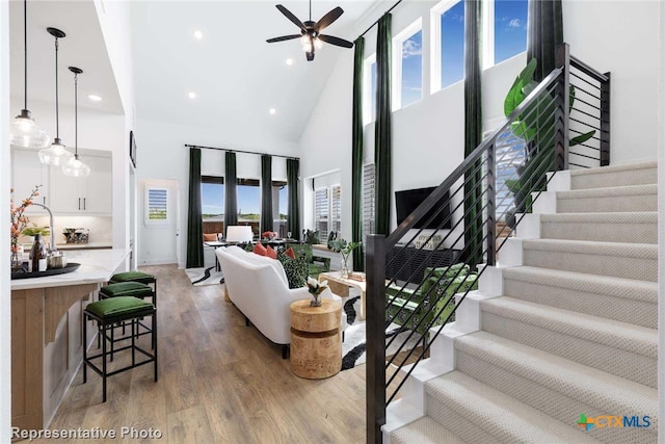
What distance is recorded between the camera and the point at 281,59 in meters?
7.15

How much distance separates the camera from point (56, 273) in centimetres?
212

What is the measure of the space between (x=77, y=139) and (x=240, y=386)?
3819 millimetres

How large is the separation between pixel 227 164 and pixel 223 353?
6.48 meters

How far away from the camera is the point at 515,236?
243 centimetres

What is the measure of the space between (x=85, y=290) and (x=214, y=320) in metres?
2.12

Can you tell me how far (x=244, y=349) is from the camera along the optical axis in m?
3.13

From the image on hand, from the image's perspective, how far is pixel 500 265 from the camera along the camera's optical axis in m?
2.23

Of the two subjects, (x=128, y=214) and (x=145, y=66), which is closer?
(x=128, y=214)

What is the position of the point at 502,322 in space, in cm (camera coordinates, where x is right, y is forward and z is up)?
(101, 187, -60)

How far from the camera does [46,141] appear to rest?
226 centimetres

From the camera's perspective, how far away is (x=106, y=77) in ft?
10.5

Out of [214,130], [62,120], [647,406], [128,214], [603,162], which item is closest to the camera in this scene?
[647,406]

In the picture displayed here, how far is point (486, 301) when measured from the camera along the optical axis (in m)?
1.97

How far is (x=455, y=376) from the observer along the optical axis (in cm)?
176

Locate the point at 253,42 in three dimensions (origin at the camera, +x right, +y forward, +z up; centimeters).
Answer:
(-169, 666, 381)

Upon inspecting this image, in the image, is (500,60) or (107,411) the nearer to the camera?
(107,411)

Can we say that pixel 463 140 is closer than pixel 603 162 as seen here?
No

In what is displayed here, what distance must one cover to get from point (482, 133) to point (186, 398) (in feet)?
14.9

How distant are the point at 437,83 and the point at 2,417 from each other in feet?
19.1

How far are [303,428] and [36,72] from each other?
4.04 meters

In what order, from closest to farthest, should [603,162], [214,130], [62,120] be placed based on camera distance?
[603,162], [62,120], [214,130]

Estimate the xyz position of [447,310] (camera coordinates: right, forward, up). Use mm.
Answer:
(994, 2717, -765)
